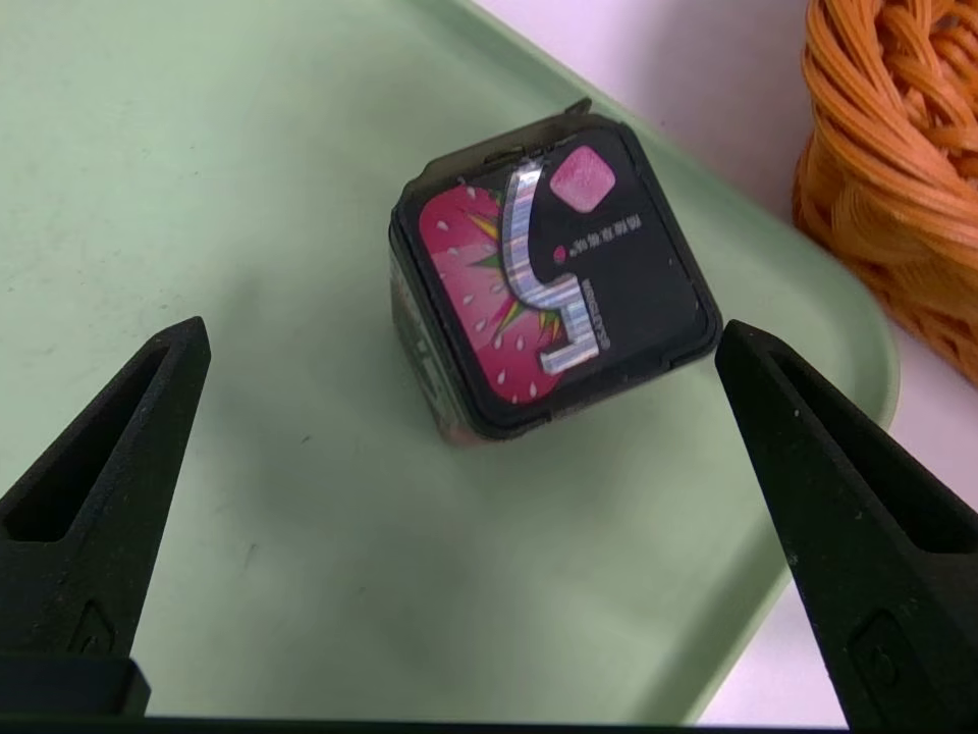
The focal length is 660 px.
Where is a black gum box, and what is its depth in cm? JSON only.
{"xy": [554, 304], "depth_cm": 10.0}
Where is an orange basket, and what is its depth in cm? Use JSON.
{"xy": [921, 197], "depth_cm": 9.8}
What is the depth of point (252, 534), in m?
0.17
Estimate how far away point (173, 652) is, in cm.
16.8
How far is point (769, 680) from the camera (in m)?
0.17
